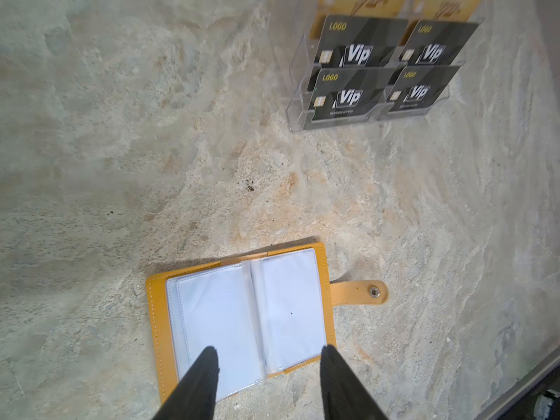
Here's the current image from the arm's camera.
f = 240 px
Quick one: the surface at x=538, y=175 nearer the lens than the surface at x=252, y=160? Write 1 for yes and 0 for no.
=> 0
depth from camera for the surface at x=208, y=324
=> 18.0 centimeters
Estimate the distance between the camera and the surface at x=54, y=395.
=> 14.5 centimeters
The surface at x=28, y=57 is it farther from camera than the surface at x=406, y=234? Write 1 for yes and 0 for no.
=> 0
